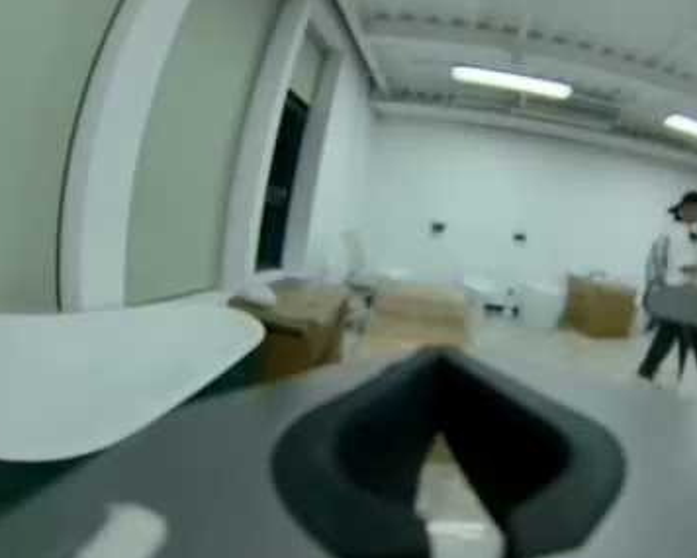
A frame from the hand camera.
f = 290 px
The distance between the lens and the spot at pixel 604,304 is 2.59 meters.
The camera is separated from the spot at pixel 398,4 by 1.80 meters.
By my estimate, the spot at pixel 376,136 is 3.77 meters from the camera.
